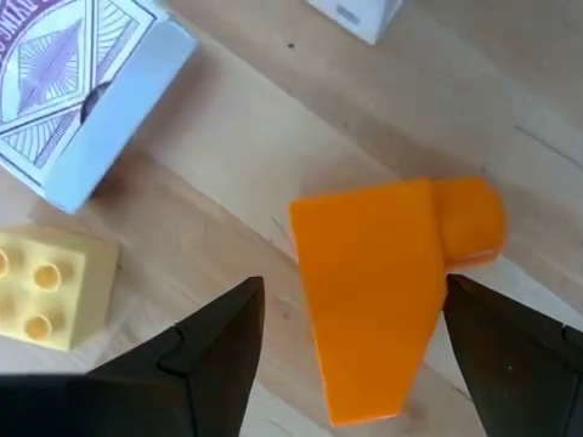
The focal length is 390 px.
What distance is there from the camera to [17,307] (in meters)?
0.123

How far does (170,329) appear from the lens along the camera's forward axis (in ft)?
0.244

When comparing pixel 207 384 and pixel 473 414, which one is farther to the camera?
pixel 473 414

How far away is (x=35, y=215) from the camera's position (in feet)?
0.466

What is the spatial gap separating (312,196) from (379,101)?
38 mm

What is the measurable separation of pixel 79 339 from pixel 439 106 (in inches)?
5.33

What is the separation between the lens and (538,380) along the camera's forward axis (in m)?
0.064

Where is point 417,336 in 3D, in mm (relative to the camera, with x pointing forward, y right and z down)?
(100, 33, 31)

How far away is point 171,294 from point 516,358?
10.8 cm

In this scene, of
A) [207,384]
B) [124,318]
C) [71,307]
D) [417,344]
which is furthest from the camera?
[124,318]

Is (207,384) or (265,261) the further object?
(265,261)

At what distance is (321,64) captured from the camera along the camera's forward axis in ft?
0.417

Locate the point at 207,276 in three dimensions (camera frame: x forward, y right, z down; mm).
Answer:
(137, -29, 20)

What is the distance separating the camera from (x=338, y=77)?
12.7 centimetres

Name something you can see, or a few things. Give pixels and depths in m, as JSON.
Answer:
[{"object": "yellow block", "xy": [37, 285], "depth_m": 0.119}, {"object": "card box", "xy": [45, 85], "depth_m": 0.117}, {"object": "orange block", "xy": [379, 285], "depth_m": 0.099}]

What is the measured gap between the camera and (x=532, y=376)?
6.6 centimetres

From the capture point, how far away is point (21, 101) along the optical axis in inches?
4.66

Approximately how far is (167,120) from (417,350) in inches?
4.15
